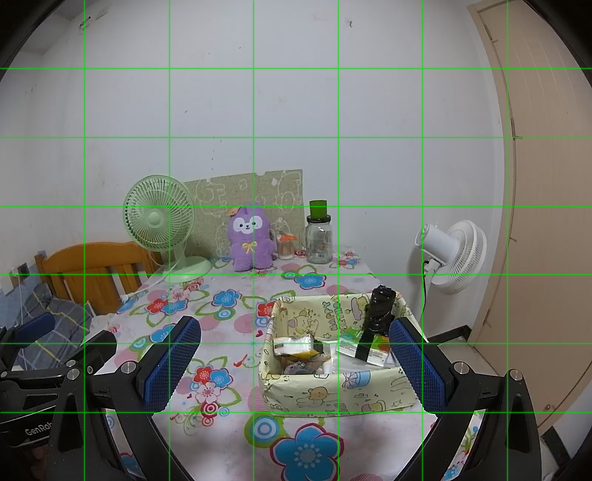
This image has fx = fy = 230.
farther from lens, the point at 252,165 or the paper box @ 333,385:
point at 252,165
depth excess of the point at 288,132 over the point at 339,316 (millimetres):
335
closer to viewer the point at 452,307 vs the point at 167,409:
point at 167,409
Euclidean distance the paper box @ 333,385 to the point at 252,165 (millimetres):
686
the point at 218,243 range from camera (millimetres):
789
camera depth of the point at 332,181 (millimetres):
747
